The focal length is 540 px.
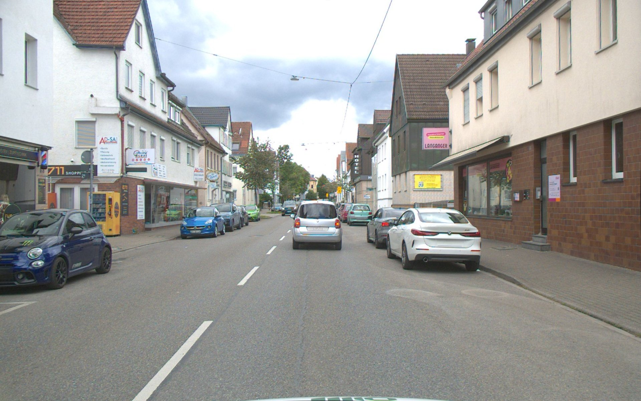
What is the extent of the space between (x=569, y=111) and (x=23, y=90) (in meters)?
15.9

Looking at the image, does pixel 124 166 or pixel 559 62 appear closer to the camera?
pixel 559 62

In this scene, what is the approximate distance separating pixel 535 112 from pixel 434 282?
7778 millimetres

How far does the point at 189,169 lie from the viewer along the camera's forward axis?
39237mm

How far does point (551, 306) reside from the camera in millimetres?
8450

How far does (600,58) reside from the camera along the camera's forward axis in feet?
40.8

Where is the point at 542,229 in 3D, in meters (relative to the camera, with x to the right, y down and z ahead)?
(6.58, 0.93, 16.37)

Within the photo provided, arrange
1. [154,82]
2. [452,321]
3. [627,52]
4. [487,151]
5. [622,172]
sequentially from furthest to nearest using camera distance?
[154,82] > [487,151] > [622,172] > [627,52] > [452,321]

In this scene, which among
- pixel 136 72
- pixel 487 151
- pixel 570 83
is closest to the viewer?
pixel 570 83

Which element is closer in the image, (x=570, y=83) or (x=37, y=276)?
(x=37, y=276)

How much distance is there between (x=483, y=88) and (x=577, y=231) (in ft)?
28.0

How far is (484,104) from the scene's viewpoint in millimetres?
20887

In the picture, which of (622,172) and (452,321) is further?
(622,172)

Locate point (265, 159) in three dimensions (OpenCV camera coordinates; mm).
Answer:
(-6338, -3817, 56581)

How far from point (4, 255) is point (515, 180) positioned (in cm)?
1487

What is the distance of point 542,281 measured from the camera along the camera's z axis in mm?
10599

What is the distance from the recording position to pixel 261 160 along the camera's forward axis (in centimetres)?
5589

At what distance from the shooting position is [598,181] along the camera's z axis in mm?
12803

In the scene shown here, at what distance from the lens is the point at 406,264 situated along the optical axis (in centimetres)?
1274

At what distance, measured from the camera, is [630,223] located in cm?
1152

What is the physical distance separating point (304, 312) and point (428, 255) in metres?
5.25

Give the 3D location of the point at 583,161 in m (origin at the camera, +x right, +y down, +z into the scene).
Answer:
(6.44, -0.84, 13.47)

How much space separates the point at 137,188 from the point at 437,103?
21418 millimetres
